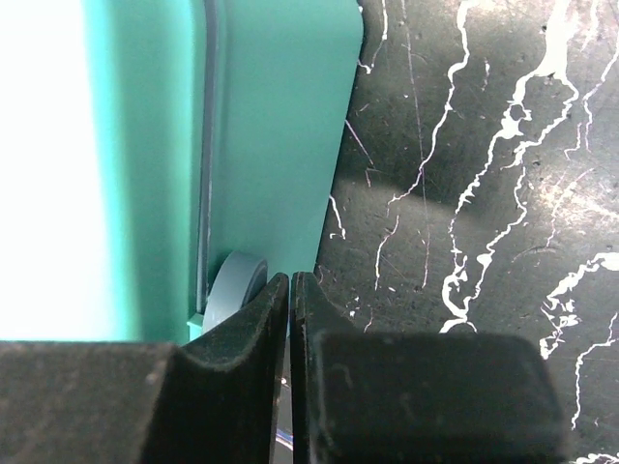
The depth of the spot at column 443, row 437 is 2.9 cm.
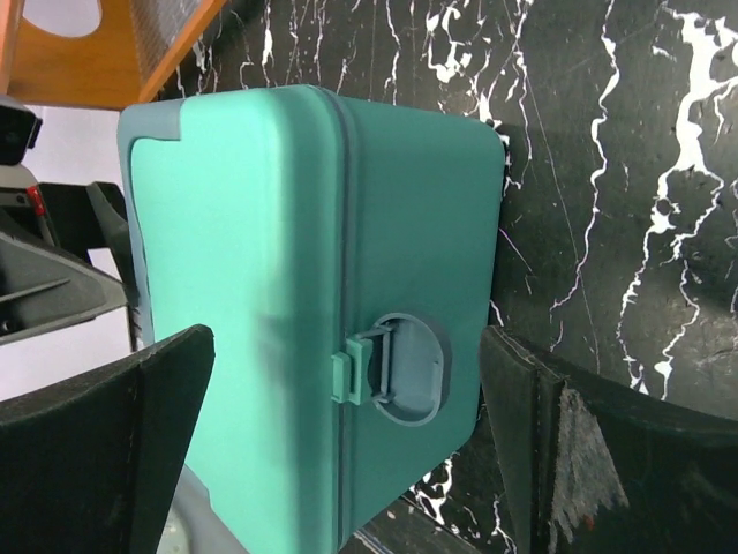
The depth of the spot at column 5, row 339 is 24.7 cm.
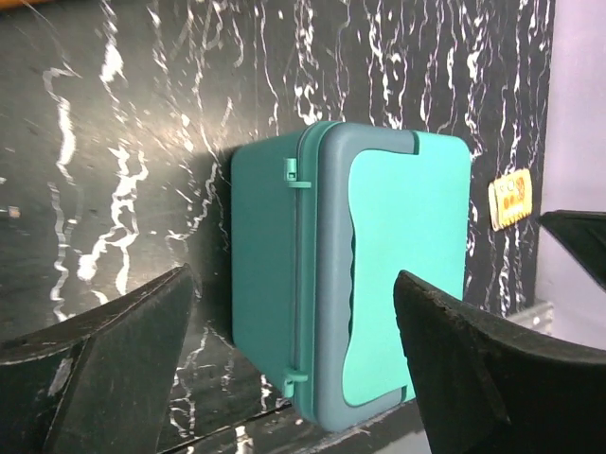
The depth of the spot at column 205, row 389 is 35.9 cm.
